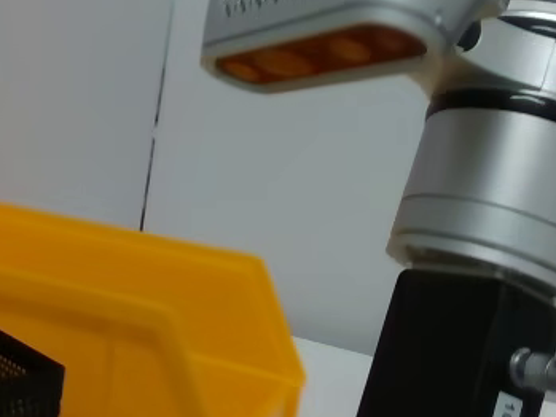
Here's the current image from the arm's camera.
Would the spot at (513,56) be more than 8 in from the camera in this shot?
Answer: Yep
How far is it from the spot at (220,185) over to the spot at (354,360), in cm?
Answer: About 20 cm, straight-line.
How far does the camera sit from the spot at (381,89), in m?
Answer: About 0.83 m from the camera.
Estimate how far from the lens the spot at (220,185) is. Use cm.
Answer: Depth: 86 cm.
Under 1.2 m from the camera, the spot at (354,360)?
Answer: Yep
